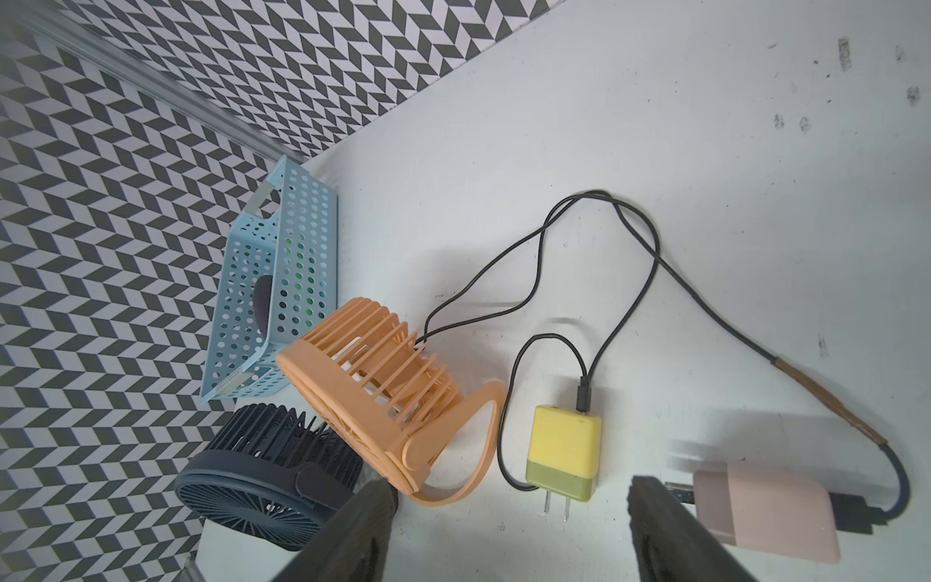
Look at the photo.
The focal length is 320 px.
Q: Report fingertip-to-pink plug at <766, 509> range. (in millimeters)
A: Close to 124 mm.
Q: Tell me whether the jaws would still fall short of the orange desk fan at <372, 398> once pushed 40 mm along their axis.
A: yes
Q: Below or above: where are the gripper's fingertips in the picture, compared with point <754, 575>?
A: In the picture, the gripper's fingertips are above point <754, 575>.
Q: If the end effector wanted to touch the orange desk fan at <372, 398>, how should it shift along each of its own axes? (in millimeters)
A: The TCP reaches the orange desk fan at <372, 398> after a tool-frame translation of 68 mm left, 40 mm down and 79 mm forward.
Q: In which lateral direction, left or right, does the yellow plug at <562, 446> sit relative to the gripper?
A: For the yellow plug at <562, 446>, it's right.
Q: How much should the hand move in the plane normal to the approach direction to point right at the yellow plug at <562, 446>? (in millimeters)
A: In the tool frame, pointing the fingers straight at the yellow plug at <562, 446> calls for a shift of 40 mm right and 66 mm down.
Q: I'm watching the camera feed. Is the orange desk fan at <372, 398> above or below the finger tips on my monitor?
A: The orange desk fan at <372, 398> appears above the finger tips in the picture.
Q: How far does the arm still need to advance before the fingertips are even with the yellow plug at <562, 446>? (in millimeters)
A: Around 72 mm to go.
